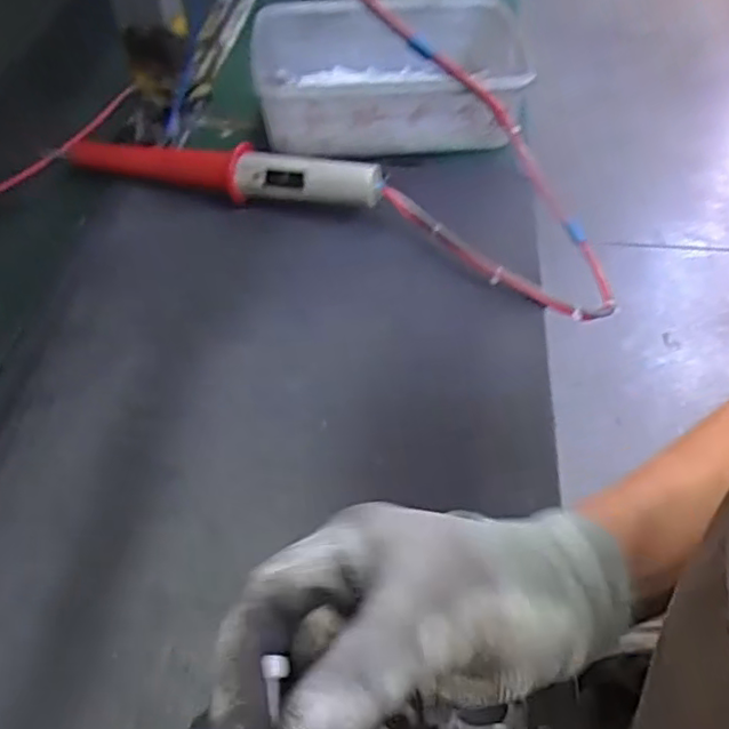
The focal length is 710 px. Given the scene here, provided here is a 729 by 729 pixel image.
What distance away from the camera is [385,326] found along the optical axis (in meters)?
0.472

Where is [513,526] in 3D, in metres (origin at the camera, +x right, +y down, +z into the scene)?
(0.055, 0.060, 0.261)

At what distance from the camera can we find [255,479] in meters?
0.396

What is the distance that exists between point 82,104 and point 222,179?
8.22 inches

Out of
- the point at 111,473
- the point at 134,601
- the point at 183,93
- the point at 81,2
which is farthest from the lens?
the point at 183,93

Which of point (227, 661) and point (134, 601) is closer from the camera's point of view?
point (227, 661)

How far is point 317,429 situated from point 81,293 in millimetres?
193

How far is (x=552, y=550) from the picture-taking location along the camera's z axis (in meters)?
0.252

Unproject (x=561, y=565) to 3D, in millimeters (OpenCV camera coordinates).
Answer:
(69, 70, 248)

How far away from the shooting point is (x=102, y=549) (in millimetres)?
363

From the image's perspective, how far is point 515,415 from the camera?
16.86 inches

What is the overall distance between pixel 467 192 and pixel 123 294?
0.283 metres

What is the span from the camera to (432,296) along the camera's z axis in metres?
0.483

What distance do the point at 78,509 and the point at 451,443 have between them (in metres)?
0.210

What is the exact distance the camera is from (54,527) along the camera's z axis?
1.215 ft

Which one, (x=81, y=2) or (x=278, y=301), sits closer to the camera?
(x=278, y=301)

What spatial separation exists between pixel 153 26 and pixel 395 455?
1.374ft

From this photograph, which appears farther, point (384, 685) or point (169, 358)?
point (169, 358)

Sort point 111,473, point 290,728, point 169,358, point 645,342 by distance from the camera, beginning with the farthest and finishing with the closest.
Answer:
point 645,342 > point 169,358 > point 111,473 > point 290,728

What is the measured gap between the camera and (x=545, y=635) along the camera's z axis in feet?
0.767

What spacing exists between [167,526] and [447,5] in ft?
1.737

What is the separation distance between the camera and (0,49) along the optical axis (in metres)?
0.616

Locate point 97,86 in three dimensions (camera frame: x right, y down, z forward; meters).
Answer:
(-0.240, -0.251, 0.637)
